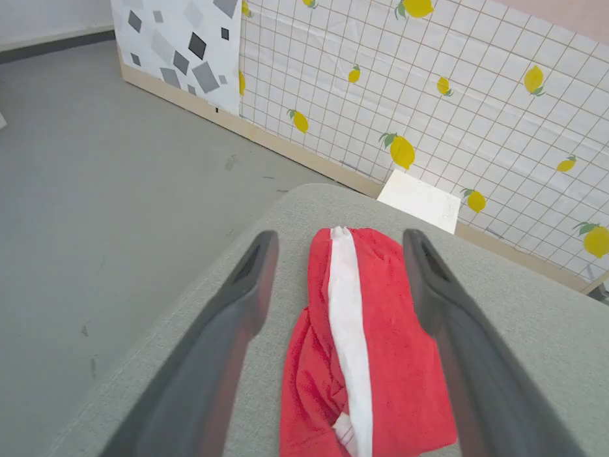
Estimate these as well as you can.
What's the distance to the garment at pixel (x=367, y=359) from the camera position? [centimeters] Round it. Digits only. 25
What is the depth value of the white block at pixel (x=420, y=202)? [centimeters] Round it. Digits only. 86
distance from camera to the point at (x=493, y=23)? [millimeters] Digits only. 623
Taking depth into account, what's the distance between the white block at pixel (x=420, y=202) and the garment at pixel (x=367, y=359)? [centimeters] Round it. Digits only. 69
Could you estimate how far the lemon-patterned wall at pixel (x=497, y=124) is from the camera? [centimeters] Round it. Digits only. 74
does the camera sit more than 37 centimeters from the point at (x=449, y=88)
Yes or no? Yes.
